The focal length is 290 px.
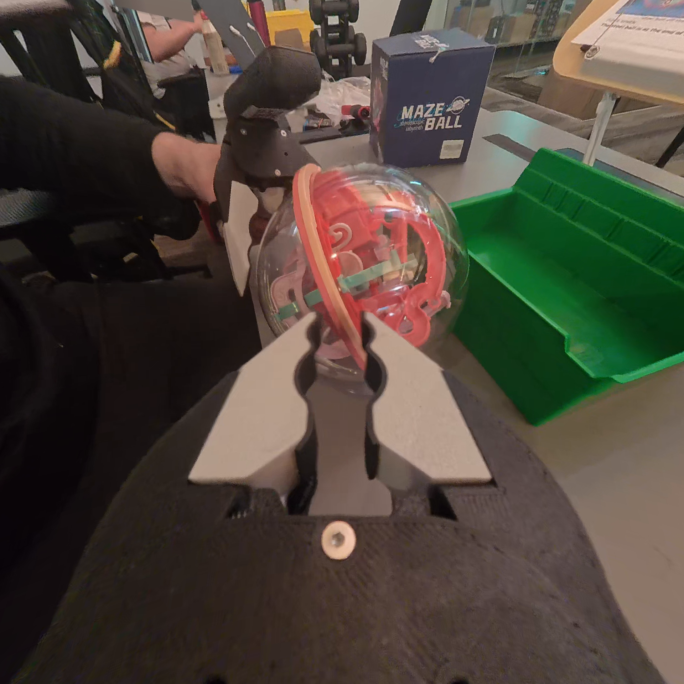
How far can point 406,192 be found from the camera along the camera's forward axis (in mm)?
164

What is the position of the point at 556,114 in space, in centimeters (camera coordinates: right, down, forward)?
(203.6, -216.1, 272.2)

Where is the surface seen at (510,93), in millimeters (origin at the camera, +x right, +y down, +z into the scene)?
(1888, -2790, 3218)

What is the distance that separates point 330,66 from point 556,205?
109.9cm

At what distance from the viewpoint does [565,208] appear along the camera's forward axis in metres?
0.35

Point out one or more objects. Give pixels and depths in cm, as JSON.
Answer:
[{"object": "grey table", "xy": [613, 492], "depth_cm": 21.3}, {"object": "paper stand", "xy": [629, 40], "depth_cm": 30.7}, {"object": "maze ball", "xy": [370, 237], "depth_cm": 15.3}, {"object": "dark blue box", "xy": [425, 100], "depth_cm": 49.0}, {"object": "green plastic bin", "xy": [555, 296], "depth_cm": 33.6}]

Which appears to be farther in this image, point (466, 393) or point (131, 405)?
point (131, 405)

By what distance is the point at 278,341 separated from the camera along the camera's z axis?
0.11 metres

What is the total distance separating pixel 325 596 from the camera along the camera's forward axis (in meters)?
0.04

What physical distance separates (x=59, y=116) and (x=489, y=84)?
4.77 meters

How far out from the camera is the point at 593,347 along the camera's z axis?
289mm

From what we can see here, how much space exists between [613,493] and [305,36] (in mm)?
2119

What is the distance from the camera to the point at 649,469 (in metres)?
0.22

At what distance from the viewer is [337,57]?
40.29 inches

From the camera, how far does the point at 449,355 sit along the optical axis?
0.30 m

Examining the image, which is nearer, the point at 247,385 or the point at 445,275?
the point at 247,385

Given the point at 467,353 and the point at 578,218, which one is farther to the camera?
the point at 578,218

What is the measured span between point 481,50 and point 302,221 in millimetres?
553
